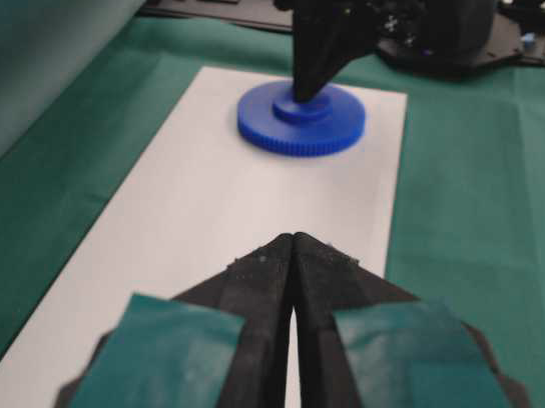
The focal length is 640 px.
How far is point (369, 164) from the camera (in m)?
0.527
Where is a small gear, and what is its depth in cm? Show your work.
Position in the image: (302, 128)
Edge pixels: (237, 112), (364, 126)
Size in the image = √((364 − 237)² + (126 − 112)²) = 128 px
Real size ≈ 11.1 cm
Distance from the camera = focal length × real size ÷ size in the image = 640 × 11.1 ÷ 128 = 55.5 cm
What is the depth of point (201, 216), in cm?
46.6
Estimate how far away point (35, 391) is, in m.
0.343
